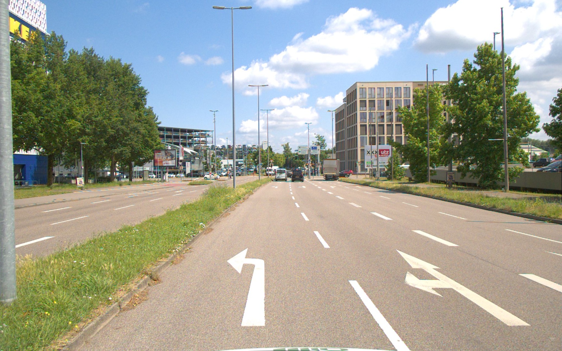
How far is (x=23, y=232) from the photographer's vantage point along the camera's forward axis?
1372 cm

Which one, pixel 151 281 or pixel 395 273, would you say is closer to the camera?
pixel 151 281

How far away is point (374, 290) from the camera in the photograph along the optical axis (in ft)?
21.2

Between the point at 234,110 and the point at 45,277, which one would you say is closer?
the point at 45,277

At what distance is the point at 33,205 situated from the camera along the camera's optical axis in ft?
93.9

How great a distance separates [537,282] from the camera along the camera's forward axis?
6970 millimetres

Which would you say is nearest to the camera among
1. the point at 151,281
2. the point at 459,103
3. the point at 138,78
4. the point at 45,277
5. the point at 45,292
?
the point at 45,292

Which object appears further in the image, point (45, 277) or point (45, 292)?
point (45, 277)

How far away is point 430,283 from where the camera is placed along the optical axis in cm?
684

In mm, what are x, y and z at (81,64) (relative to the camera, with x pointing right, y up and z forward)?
(-23211, 11680, 53718)

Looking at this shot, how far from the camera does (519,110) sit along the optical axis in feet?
111

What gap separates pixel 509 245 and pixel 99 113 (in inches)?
2021

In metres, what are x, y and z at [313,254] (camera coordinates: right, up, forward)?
(0.55, -1.52, 9.29)

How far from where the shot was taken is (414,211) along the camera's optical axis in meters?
19.8

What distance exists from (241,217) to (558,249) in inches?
396

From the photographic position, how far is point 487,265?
8223mm

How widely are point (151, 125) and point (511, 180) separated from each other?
198ft

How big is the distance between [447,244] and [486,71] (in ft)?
95.9

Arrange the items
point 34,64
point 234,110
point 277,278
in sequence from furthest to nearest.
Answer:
point 34,64
point 234,110
point 277,278

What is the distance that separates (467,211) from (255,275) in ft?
50.7

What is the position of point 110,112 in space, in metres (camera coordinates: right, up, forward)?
(-19.85, 6.47, 53.56)

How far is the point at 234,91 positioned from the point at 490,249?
2444cm

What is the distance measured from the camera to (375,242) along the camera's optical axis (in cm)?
1095
